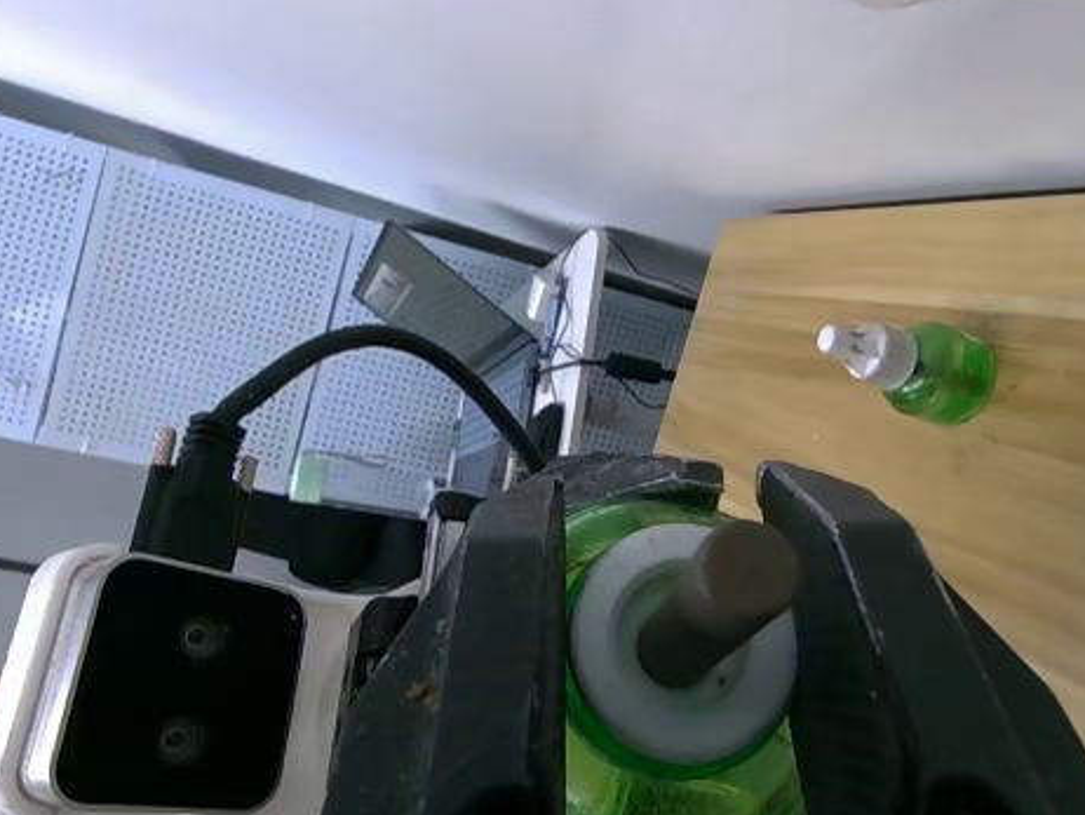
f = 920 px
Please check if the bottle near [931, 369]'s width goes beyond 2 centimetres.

yes

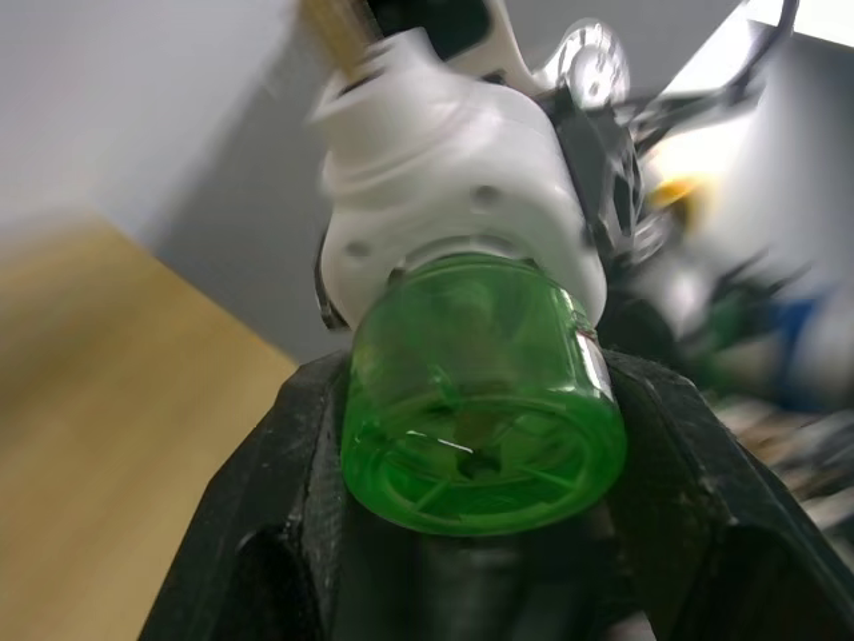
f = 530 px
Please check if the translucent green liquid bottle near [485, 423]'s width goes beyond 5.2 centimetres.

no

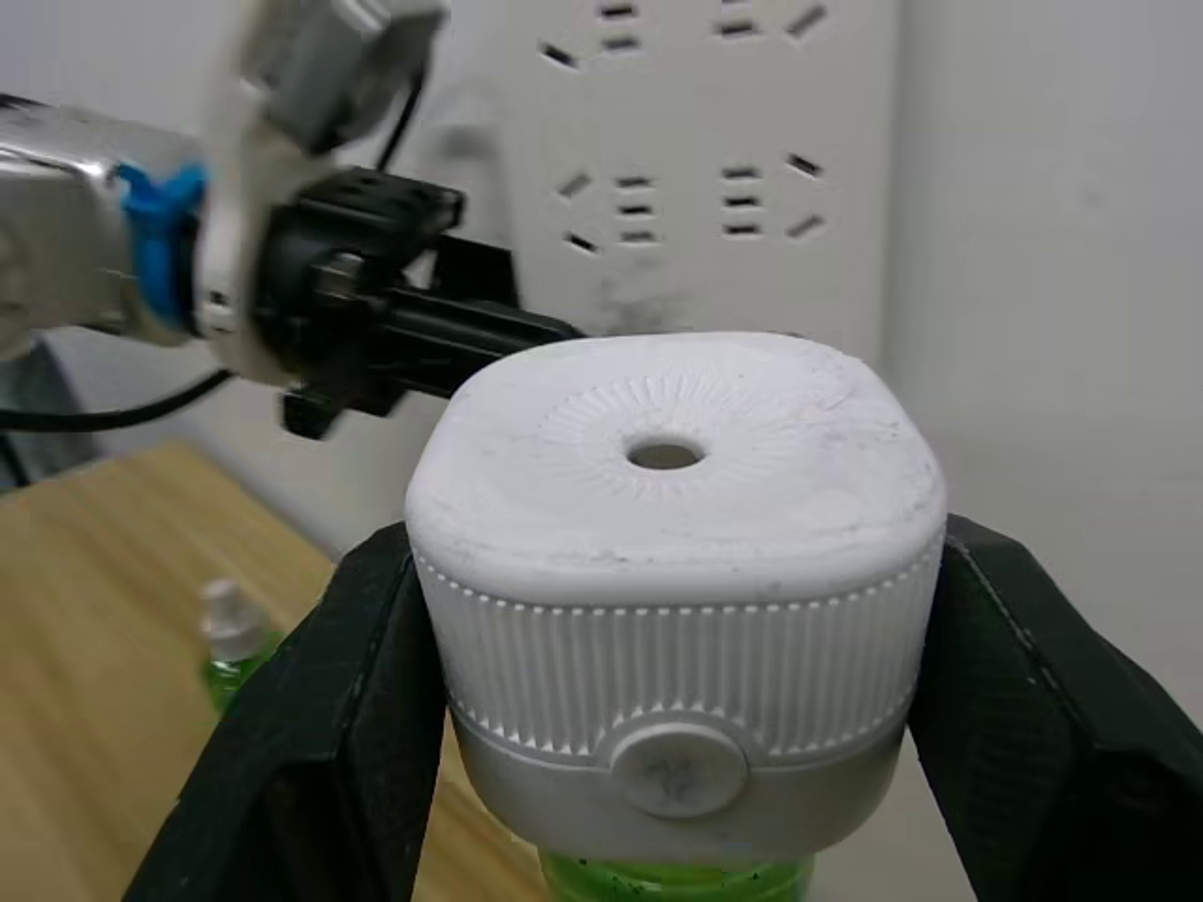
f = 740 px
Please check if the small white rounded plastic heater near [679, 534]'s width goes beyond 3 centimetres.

yes

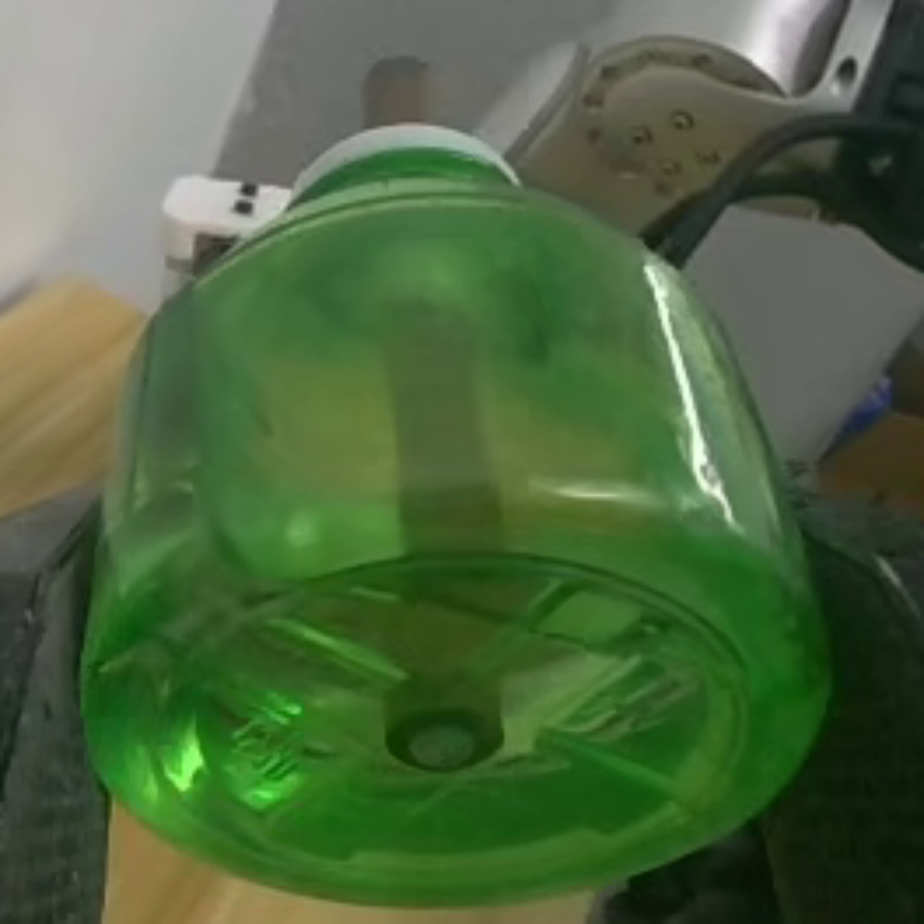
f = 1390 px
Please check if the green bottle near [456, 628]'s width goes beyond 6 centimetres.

no

